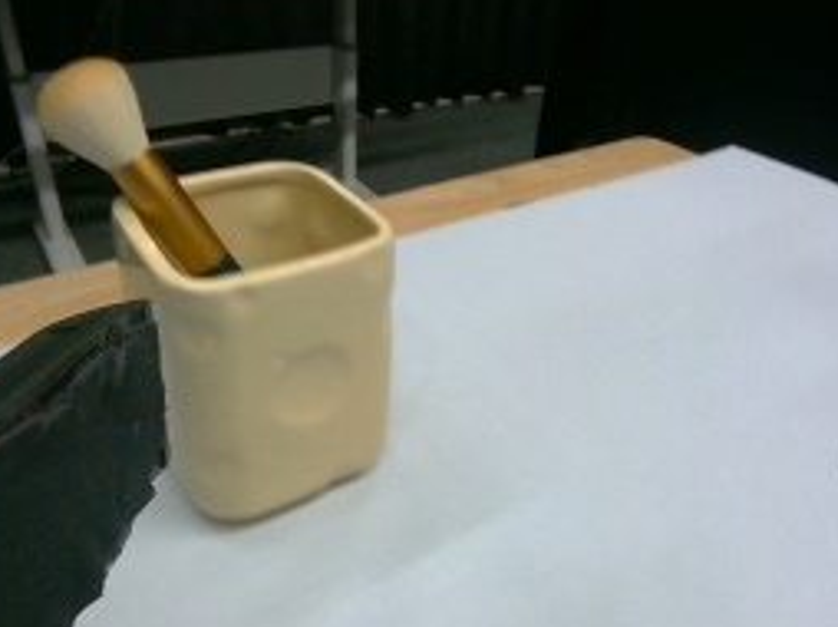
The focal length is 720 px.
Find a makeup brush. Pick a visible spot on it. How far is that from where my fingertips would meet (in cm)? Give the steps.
Where the fingertips would meet: at (503, 354), depth: about 11.4 cm
Makeup brush: at (127, 160), depth: about 23.6 cm
Ahead = object depth - fingertip depth = 23.6 - 11.4 = 12.2 cm
Right of the fingertips: about -11.4 cm
Down from the fingertips: about -5.6 cm
Straight-line distance = sqrt(ahead^2 + right^2 + down^2) = sqrt(12.2^2 + (-11.4)^2 + (-5.6)^2) = 17.6 cm
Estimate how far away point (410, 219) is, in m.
0.552
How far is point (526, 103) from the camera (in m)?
2.772
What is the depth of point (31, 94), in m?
1.446
